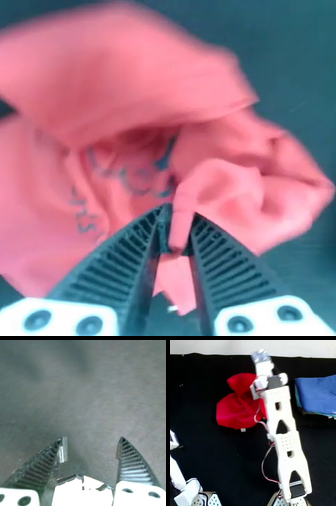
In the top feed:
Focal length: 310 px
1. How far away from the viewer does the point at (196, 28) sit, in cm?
21.1 cm
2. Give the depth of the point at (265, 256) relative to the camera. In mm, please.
210 mm
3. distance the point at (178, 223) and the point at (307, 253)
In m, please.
0.131 m
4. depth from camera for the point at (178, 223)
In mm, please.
122 mm
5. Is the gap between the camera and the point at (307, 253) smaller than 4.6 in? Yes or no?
no
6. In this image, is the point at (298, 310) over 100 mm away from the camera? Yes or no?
no
